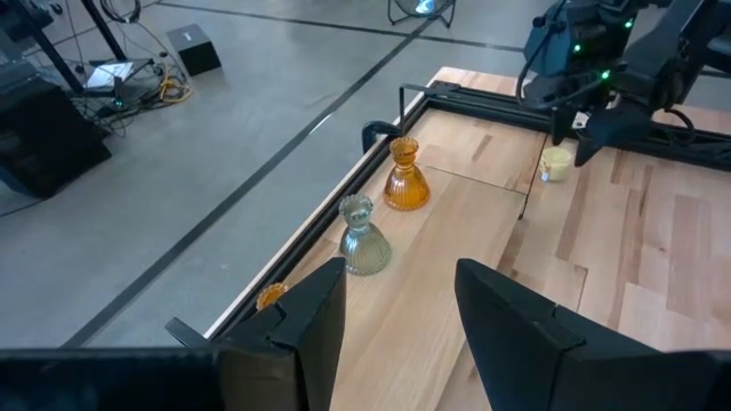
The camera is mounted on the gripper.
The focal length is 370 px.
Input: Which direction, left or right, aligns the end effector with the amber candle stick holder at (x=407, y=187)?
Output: Pretty sure it's right.
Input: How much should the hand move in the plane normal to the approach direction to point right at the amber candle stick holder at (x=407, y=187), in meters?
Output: The gripper should go 0.043 m to the right and 0.096 m down.
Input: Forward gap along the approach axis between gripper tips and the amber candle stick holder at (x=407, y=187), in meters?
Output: 0.409 m.
